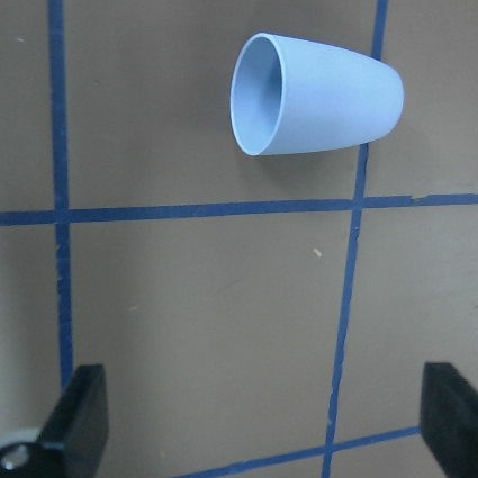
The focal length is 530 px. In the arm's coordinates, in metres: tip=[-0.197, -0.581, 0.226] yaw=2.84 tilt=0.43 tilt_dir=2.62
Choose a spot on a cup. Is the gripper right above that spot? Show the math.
Cup: at (304, 96)
Going straight down, the gripper lands at: (107, 212)
Offset right in the image ~ 0.112 m
Offset up in the image ~ 0.078 m
Image right, in the arm's axes = (cos(yaw), sin(yaw)) = (cos(2.84), sin(2.84)) = (-0.955, 0.297)
Image up, in the arm's axes = (-sin(yaw), cos(yaw)) = (-0.297, -0.955)
Move = offset right * image right + offset up * image up = 0.112 * (-0.955, 0.297) + 0.078 * (-0.297, -0.955) = (-0.130, -0.041) m
New position = tip + move = (-0.197, -0.581) + (-0.130, -0.041) = (-0.327, -0.622) m
Length of the move = sqrt((-0.130)**2 + (-0.041)**2) = 0.136 m
Lined up (within 0.02 m)? 0.136 >= 0.02, so no
